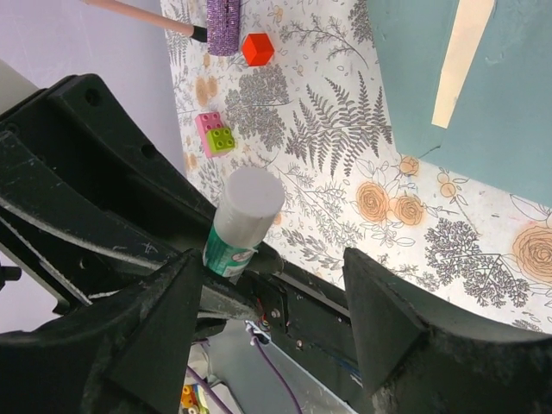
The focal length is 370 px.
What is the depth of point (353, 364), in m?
0.44
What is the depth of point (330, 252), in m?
0.43
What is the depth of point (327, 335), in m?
0.47
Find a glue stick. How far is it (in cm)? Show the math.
Location: (251, 200)
Endpoints: (216, 209), (265, 233)
Apparent span = sqrt((265 - 216)^2 + (233 - 209)^2) = 55 px
Actual span: about 1.8 cm
Depth = focal length * actual span / apparent span = 370 * 1.8 / 55 = 12.1 cm
